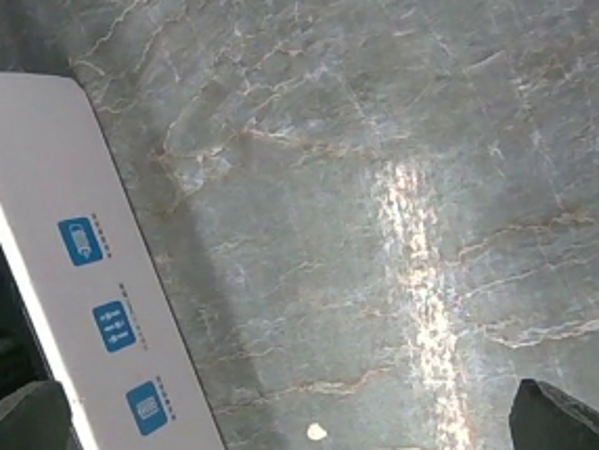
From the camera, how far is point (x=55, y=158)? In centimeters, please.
27.2
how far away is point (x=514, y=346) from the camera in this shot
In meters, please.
0.242
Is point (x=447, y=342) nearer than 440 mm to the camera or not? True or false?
true
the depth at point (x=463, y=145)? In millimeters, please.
241
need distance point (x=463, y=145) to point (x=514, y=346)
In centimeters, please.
6.2
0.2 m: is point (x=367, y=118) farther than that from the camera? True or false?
true
